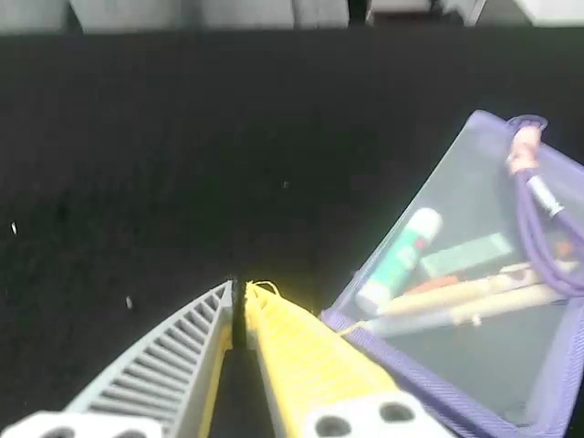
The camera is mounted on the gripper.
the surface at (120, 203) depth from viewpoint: 0.340 m
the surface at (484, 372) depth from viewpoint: 0.228 m
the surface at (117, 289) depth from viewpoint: 0.289 m
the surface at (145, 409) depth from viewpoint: 0.077 m
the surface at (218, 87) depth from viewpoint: 0.422 m
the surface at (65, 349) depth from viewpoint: 0.268 m
